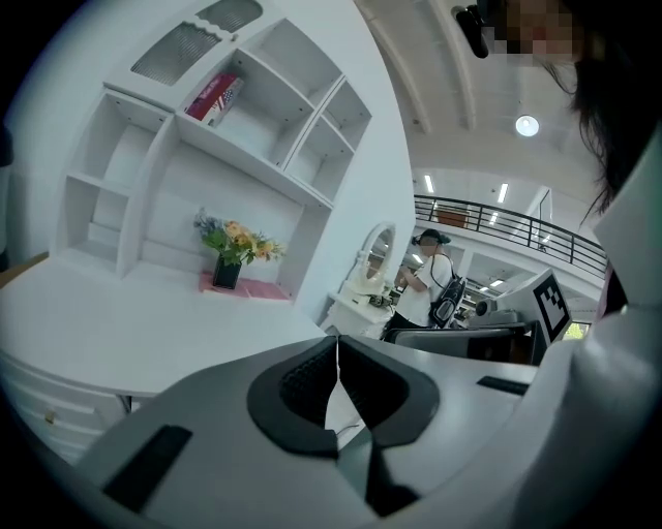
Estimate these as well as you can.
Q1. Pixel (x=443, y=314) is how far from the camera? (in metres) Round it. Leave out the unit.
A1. 0.98

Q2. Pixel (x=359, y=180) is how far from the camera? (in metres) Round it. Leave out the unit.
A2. 1.13

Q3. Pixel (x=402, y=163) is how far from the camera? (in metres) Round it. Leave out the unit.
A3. 1.54

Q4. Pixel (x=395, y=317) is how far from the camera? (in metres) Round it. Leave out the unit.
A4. 1.19

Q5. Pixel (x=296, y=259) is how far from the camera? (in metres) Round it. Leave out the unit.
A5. 0.81

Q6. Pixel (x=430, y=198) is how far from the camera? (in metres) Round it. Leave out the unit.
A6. 3.95

